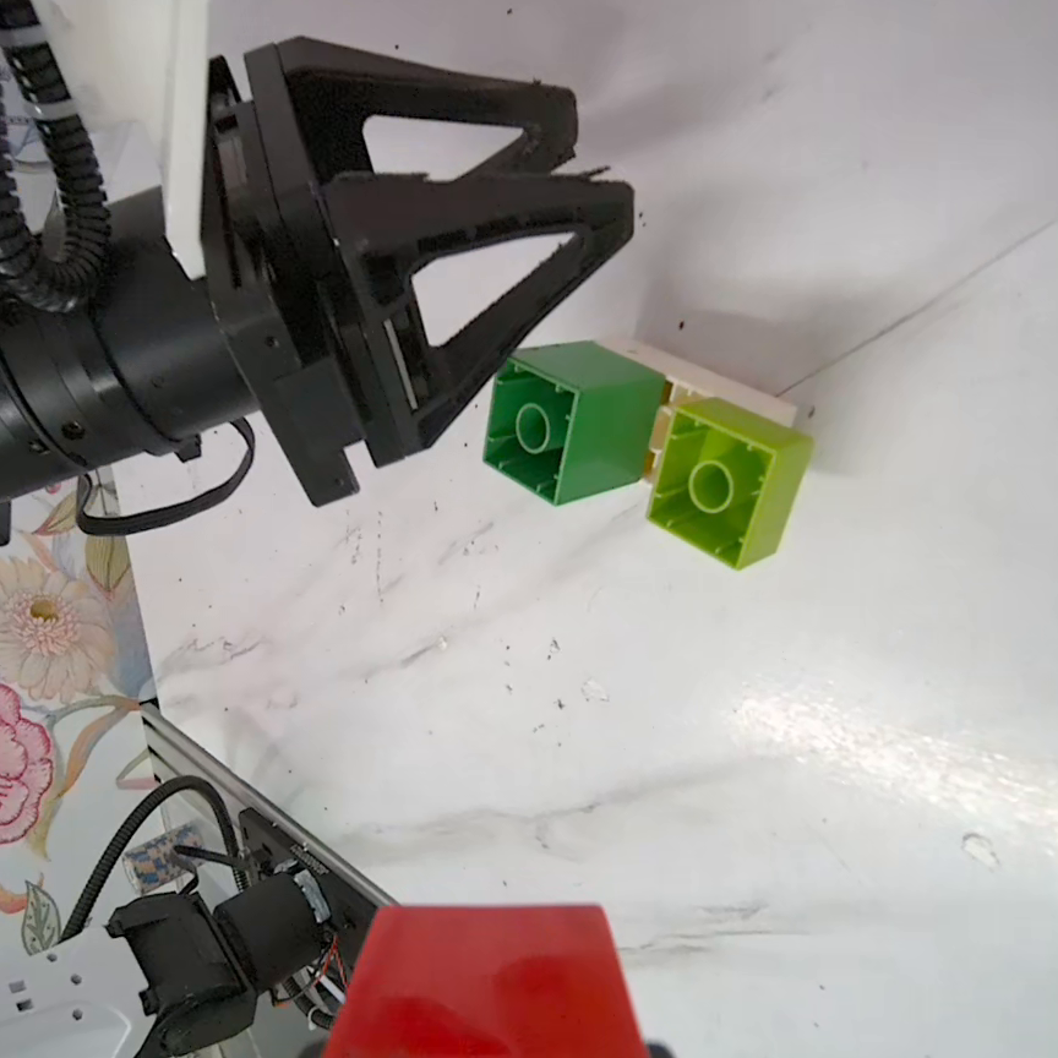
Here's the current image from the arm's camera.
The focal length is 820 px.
How far away does the lime green brick at (x=731, y=469) sit from the point where this was shot?
Answer:
21.1 cm
need width of the lime green brick at (x=731, y=469)
Answer:
3.6 cm
